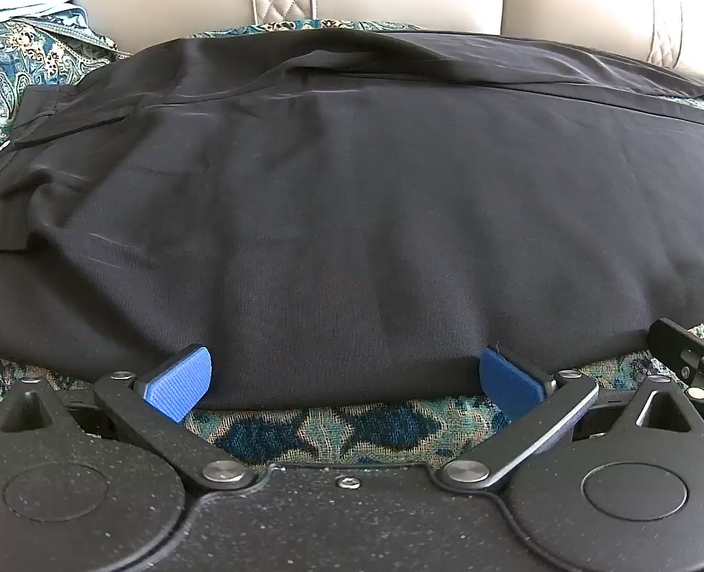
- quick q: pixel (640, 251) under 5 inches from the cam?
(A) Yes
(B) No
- B
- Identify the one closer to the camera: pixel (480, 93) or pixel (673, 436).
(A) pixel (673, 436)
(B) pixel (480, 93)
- A
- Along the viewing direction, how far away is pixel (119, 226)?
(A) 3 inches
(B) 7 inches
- B
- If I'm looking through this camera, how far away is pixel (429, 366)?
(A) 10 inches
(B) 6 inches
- B
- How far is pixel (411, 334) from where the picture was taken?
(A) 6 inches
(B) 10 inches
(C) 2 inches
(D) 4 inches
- A
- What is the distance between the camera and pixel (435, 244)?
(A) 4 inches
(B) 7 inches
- B
